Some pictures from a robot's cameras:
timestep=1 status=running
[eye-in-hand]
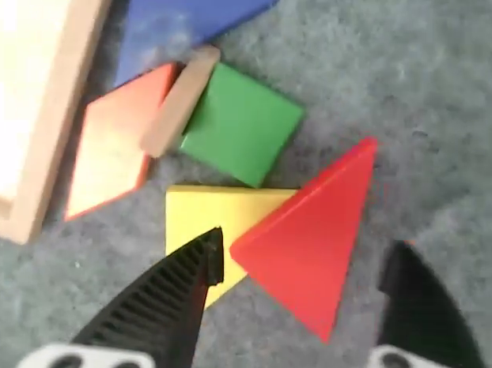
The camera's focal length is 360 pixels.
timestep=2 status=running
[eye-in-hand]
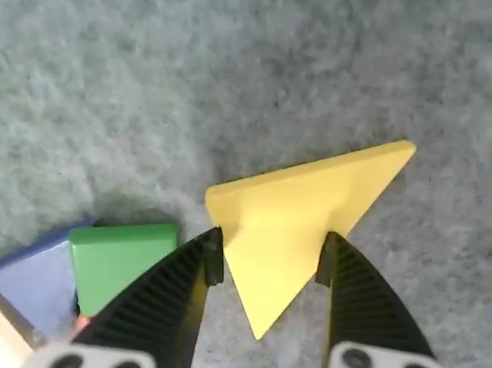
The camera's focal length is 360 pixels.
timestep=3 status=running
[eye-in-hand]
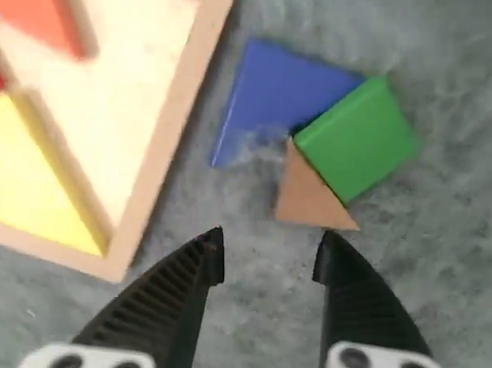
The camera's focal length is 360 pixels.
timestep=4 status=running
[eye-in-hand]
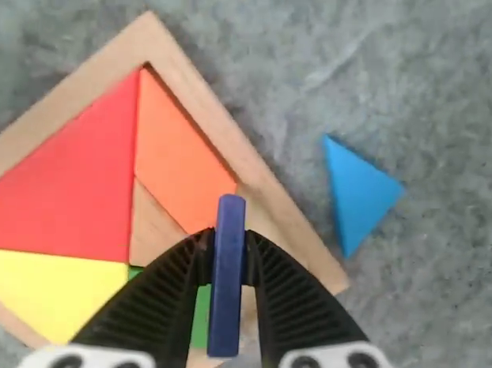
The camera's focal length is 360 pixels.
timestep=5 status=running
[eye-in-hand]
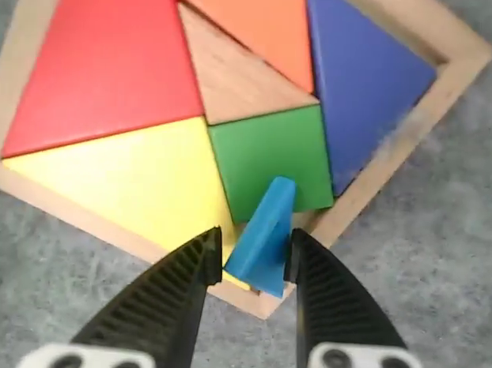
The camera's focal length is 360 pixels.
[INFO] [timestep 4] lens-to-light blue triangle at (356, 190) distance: 0.13 m
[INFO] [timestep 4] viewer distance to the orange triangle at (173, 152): 0.13 m
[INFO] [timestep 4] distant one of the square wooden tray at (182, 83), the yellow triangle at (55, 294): the yellow triangle
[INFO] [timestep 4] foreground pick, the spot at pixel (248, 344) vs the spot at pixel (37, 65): the spot at pixel (37, 65)
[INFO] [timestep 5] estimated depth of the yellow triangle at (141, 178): 0.12 m
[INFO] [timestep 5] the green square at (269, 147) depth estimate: 0.12 m
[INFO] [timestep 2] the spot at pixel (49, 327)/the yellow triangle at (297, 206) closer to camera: the yellow triangle at (297, 206)
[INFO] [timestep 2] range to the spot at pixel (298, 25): 0.10 m
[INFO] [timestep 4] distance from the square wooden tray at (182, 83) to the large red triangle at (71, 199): 0.06 m
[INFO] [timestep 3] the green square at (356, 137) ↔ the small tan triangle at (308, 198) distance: 0.03 m
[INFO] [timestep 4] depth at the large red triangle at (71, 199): 0.13 m
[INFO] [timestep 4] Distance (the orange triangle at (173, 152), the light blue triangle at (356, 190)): 0.07 m
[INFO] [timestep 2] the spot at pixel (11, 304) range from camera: 0.14 m
